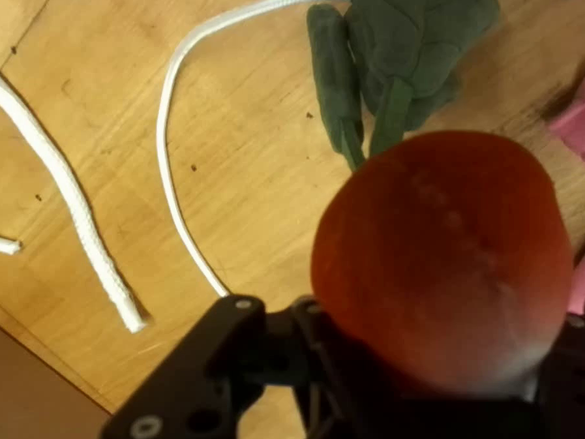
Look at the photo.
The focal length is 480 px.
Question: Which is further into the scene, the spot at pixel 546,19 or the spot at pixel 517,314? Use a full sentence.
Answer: Of the spot at pixel 546,19 and the spot at pixel 517,314, the more distant from the viewpoint is the spot at pixel 546,19.

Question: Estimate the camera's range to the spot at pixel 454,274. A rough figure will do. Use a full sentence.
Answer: The spot at pixel 454,274 lies at roughly 0.11 metres from the camera.

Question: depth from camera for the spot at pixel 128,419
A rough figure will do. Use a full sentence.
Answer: Measured from the camera, the spot at pixel 128,419 is 0.09 metres away.

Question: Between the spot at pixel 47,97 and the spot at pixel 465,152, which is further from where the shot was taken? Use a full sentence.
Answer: When the spot at pixel 465,152 and the spot at pixel 47,97 are compared by camera distance, the farther is the spot at pixel 47,97.

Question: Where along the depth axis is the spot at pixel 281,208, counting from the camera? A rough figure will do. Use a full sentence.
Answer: From the lens, the spot at pixel 281,208 is about 0.34 metres away.

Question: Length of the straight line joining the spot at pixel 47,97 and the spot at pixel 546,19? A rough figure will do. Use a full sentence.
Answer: The spot at pixel 546,19 lies at a distance from the spot at pixel 47,97 of about 0.32 metres.

